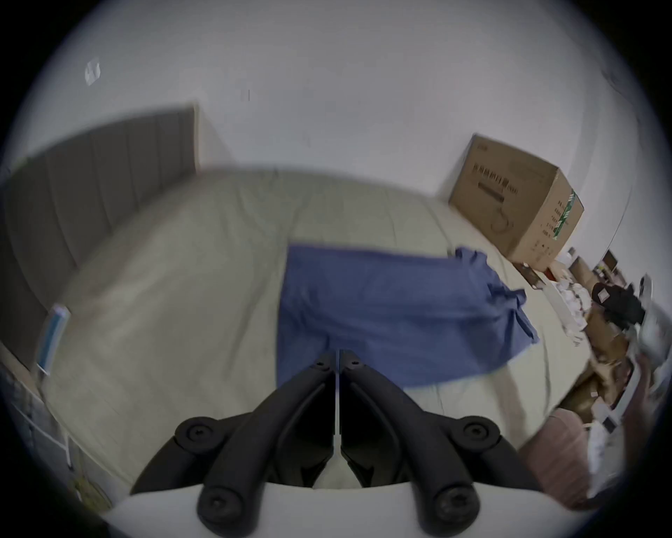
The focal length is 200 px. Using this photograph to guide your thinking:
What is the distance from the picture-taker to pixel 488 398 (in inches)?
9.03

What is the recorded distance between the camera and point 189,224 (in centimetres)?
42.6

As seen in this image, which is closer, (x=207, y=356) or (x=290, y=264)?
(x=207, y=356)

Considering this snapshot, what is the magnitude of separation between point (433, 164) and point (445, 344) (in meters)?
1.068

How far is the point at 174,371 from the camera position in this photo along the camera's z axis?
18.3cm

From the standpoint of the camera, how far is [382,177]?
1016 mm

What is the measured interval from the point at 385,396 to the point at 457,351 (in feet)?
1.051

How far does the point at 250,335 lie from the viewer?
0.256 meters

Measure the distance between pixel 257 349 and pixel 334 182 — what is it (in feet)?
2.589

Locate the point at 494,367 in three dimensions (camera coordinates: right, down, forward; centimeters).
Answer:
(30.6, 19.1, 27.6)

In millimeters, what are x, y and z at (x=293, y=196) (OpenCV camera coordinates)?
(-146, -250, 641)

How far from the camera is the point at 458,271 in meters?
0.486

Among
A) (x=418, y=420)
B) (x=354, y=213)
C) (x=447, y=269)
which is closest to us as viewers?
(x=418, y=420)

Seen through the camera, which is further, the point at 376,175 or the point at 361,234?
the point at 376,175

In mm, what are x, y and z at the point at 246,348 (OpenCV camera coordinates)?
(-121, 107, 239)

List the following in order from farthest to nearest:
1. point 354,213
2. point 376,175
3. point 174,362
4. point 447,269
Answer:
1. point 376,175
2. point 354,213
3. point 447,269
4. point 174,362

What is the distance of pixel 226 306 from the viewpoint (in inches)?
11.04

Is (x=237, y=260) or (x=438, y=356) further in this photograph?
(x=237, y=260)

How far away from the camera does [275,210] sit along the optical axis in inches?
21.39

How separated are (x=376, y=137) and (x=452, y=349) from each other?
0.996 m

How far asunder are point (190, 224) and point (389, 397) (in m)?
0.572

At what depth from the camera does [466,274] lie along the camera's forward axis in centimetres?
48.4

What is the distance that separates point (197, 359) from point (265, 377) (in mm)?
99
